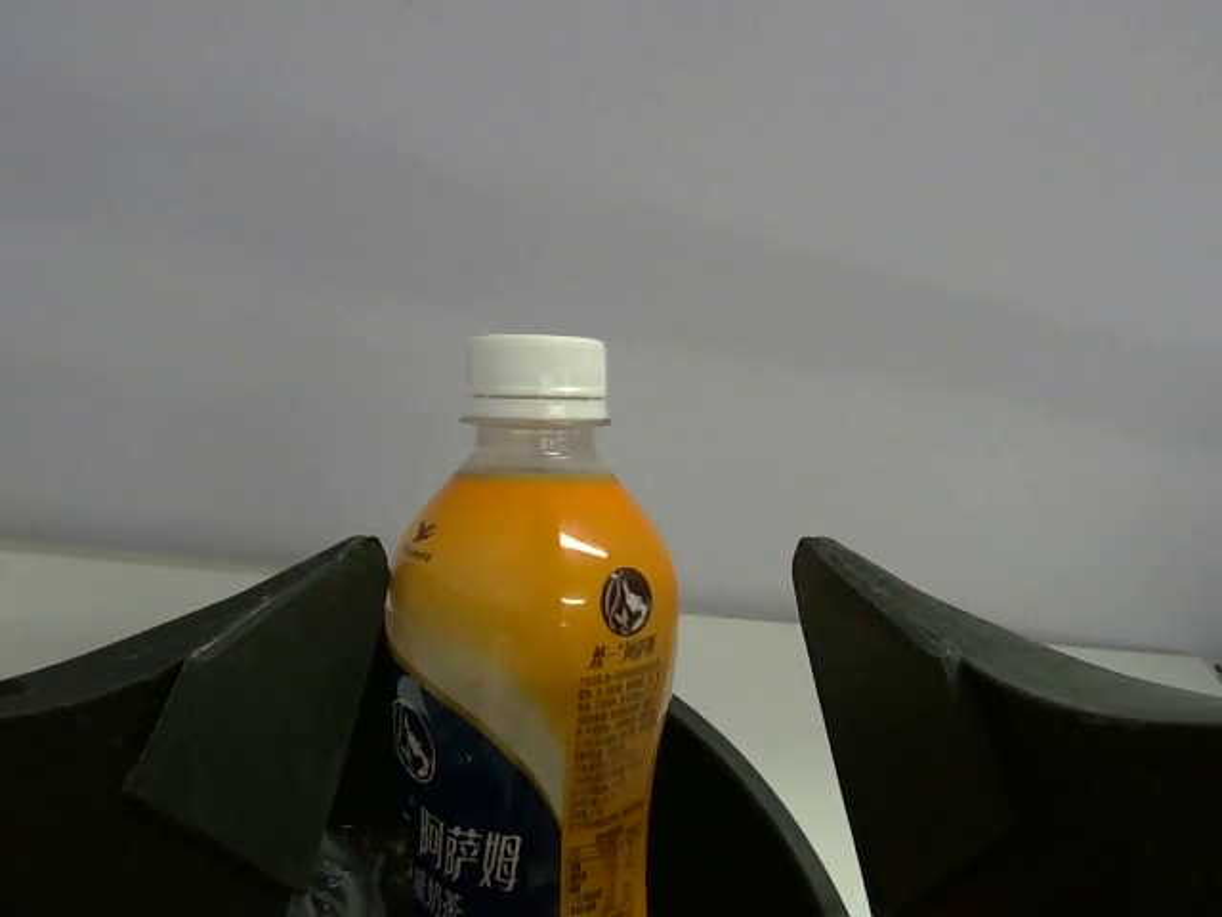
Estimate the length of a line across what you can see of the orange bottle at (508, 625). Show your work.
True size ≈ 5.3 cm
Endpoints: (388, 625), (676, 625)
Size in pixels = 676 − 388 = 288 px
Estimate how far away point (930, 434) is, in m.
0.511
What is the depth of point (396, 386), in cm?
43.9
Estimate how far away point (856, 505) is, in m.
0.546
